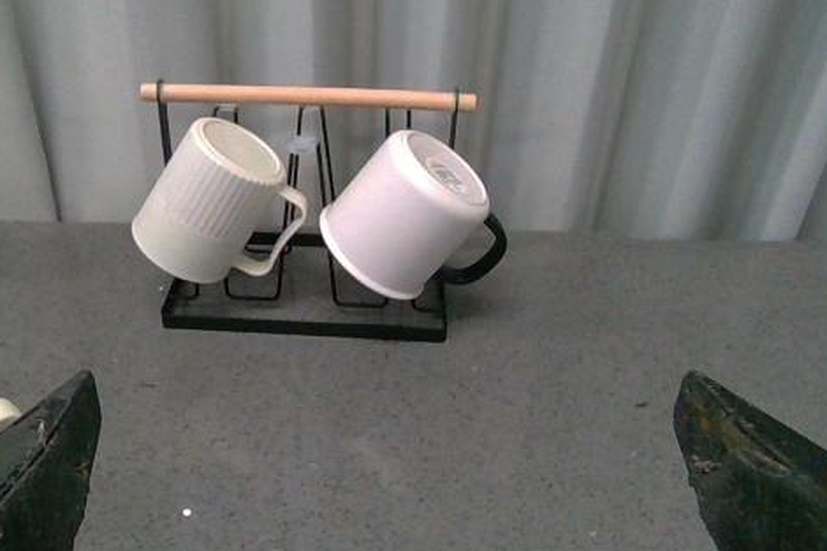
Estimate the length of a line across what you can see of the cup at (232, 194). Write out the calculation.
Physical size ≈ 11.4 cm
Edges: (178, 277), (266, 145)
Size in pixels = √((266 − 178)² + (277 − 145)²) = 159 px
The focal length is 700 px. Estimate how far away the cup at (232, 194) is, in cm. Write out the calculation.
Distance = focal length × physical size ÷ size in pixels = 700 × 11.4 ÷ 159 = 50.2 cm
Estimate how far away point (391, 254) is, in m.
0.470
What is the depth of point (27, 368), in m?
0.515
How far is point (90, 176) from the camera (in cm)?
68.5
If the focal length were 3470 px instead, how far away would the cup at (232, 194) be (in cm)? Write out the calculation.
Distance = focal length × physical size ÷ size in pixels = 3470 × 11.4 ÷ 159 = 248.8 cm
